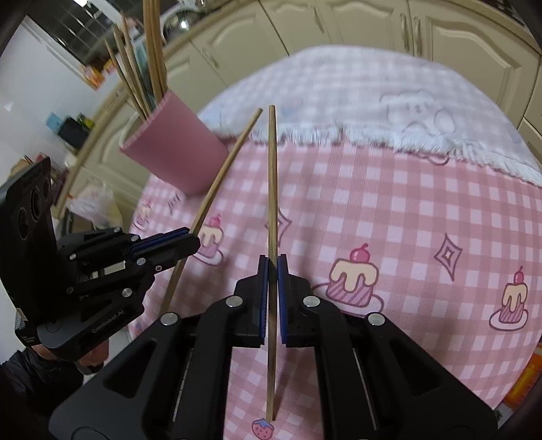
Prompt: The cup at (176, 156) is how far from pixel (178, 285) (centimeters)? Tell me briefly.
Response: Straight-line distance, pixel (178, 285) to the cup at (176, 156): 13.8 cm.

Prompt: Estimate the camera's range to the cup at (176, 156). [centimeters] Answer in a sentence.
Response: The range from the camera to the cup at (176, 156) is 18.8 cm.

Prompt: What distance is pixel (253, 292) from the camera at (centimeters)? Tell me briefly.
Response: The camera depth at pixel (253, 292) is 8.8 cm.

Prompt: Distance of pixel (136, 78) from the lens (centimeters)? Tell me briefly.
Response: Pixel (136, 78) is at a depth of 16.5 cm.

